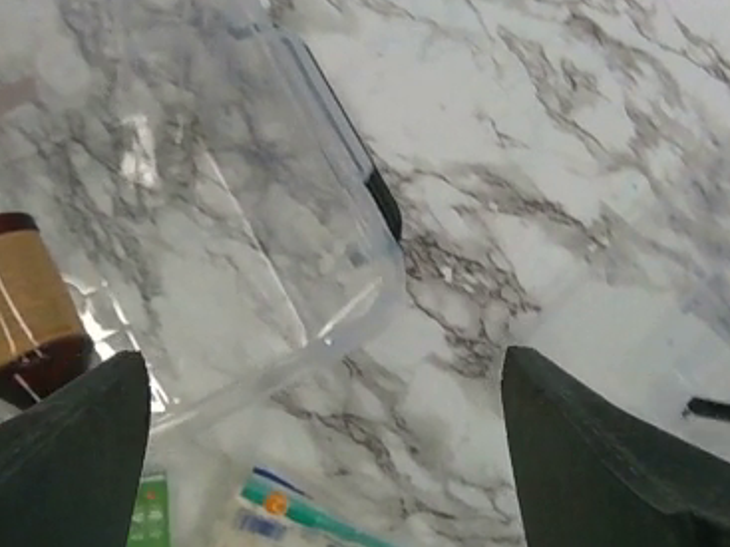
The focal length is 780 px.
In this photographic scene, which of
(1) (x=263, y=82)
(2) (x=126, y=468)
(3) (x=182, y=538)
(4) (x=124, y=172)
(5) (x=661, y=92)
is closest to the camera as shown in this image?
(2) (x=126, y=468)

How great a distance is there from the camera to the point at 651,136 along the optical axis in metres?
0.46

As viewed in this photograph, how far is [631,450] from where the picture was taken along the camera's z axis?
0.09m

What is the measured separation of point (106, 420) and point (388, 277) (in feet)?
0.90

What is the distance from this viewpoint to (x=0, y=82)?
301 millimetres

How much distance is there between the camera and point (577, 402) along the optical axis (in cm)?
11.1

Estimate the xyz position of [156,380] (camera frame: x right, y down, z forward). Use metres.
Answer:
(-0.094, 0.049, 0.352)

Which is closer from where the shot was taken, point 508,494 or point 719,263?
point 508,494

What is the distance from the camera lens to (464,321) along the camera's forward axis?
15.63 inches

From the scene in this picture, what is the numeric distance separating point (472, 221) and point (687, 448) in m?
0.32

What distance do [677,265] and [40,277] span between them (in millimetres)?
330

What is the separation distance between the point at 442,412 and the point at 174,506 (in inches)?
5.22

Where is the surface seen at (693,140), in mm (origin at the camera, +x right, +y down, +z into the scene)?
(194, -79, 462)

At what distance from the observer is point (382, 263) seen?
15.48 inches

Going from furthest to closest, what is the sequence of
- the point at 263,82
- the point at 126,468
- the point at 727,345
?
the point at 727,345
the point at 263,82
the point at 126,468

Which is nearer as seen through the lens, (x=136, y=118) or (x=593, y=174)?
(x=136, y=118)

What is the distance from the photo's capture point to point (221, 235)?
0.38m

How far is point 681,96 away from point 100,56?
0.33 metres

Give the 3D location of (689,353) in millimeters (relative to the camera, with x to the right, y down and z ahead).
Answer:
(176, 43, 425)

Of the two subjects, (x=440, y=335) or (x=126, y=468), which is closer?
(x=126, y=468)

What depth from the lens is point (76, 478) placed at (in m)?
0.11

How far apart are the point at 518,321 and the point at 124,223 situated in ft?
0.66

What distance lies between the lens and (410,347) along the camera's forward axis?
38.7cm
